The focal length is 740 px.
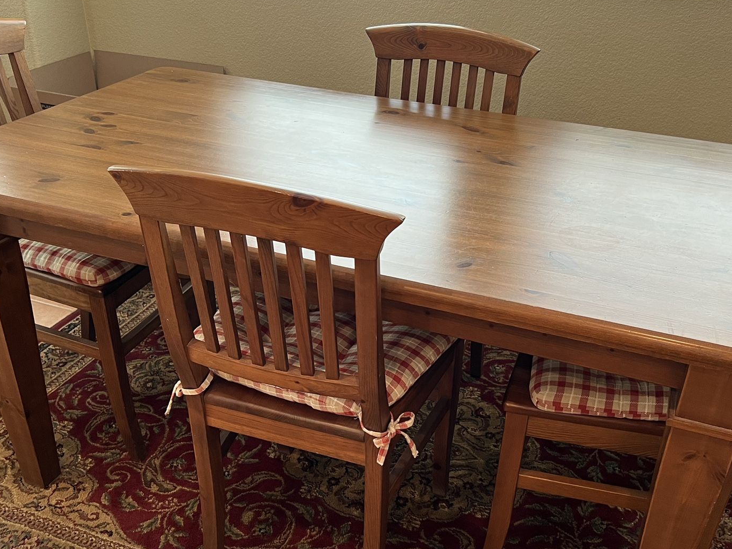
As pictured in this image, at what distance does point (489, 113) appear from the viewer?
1966mm

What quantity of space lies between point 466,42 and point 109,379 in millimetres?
1294

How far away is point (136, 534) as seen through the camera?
5.67 ft

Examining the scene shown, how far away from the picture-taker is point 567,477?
144 cm

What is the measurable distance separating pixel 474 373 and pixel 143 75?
134 cm

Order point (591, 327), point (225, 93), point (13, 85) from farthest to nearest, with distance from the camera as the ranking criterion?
point (13, 85), point (225, 93), point (591, 327)

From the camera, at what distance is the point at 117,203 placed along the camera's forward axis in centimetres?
141

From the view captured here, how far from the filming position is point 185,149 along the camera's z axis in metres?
1.64

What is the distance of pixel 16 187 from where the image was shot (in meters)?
1.47

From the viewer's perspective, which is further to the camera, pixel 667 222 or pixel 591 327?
pixel 667 222

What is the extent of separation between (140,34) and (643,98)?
6.23 feet

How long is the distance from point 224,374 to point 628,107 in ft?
5.46

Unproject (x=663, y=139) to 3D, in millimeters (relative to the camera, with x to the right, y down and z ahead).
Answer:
(736, -333, 1833)

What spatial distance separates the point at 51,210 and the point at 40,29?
1757 mm

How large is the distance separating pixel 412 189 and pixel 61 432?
1.25 metres

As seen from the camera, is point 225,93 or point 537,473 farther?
point 225,93

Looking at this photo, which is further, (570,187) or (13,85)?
(13,85)

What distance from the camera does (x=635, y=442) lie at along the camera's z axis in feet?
4.50

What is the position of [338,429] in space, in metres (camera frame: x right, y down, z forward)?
(-0.05, 0.28, 1.34)

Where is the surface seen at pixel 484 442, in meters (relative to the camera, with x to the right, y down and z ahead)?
(0.33, 0.47, 2.05)

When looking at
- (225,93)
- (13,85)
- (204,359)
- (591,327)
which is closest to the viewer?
(591,327)

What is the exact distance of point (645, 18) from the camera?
7.48 ft

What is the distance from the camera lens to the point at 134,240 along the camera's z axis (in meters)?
1.33
